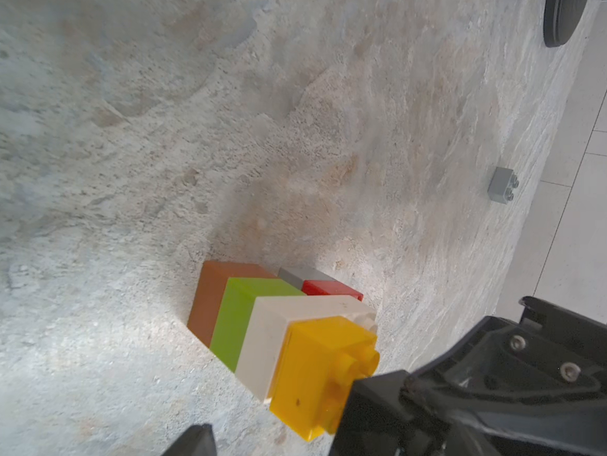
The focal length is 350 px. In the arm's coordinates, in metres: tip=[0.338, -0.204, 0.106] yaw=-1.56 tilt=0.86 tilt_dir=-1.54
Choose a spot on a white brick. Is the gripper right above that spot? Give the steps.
White brick: at (275, 333)
Spot straight below the gripper: (173, 304)
Gap right in the picture ≈ 0.011 m
Gap up in the picture ≈ 0.006 m, ignoring height (the point only appears below the landing spot because of the viewpoint)
Picture right, in the arm's axes = (cos(yaw), sin(yaw)) = (cos(-1.56), sin(-1.56)) = (0.011, -1.000)
Picture up, in the arm's axes = (-sin(yaw), cos(yaw)) = (1.000, 0.011)
Move = gap right × picture right + gap up × picture up = 0.011 × (0.011, -1.000) + 0.006 × (1.000, 0.011) = (0.006, -0.011) m
Target = tip + move = (0.338, -0.204) + (0.006, -0.011) = (0.344, -0.215) m
Length of the move = √(0.006² + (-0.011)²) = 0.013 m
Lined up (within 0.02 m)? 0.013 < 0.02, so yes
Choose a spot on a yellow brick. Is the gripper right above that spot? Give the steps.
Yellow brick: at (318, 372)
Spot straight below the gripper: (173, 304)
Gap right in the picture ≈ 0.011 m
Gap up in the picture ≈ 0.002 m
Picture right, in the arm's axes = (cos(yaw), sin(yaw)) = (cos(-1.56), sin(-1.56)) = (0.011, -1.000)
Picture up, in the arm's axes = (-sin(yaw), cos(yaw)) = (1.000, 0.011)
Move = gap right × picture right + gap up × picture up = 0.011 × (0.011, -1.000) + 0.002 × (1.000, 0.011) = (0.002, -0.011) m
Target = tip + move = (0.338, -0.204) + (0.002, -0.011) = (0.340, -0.215) m
Length of the move = √(0.002² + (-0.011)²) = 0.011 m
Lined up (within 0.02 m)? 0.011 < 0.02, so yes
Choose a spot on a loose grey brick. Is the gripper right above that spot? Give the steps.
Loose grey brick: at (503, 185)
Spot straight below the gripper: (173, 304)
Gap right in the picture ≈ 0.379 m
Gap up in the picture ≈ -0.040 m, ignoring height (the point only appears above the landing spot because of the viewpoint)
Picture right, in the arm's axes = (cos(yaw), sin(yaw)) = (cos(-1.56), sin(-1.56)) = (0.011, -1.000)
Picture up, in the arm's axes = (-sin(yaw), cos(yaw)) = (1.000, 0.011)
Move = gap right × picture right + gap up × picture up = 0.379 × (0.011, -1.000) + (-0.040) × (1.000, 0.011) = (-0.036, -0.379) m
Target = tip + move = (0.338, -0.204) + (-0.036, -0.379) = (0.302, -0.583) m
Length of the move = √((-0.036)² + (-0.379)²) = 0.381 m
Lined up (within 0.02 m)? 0.381 ≥ 0.02, so no
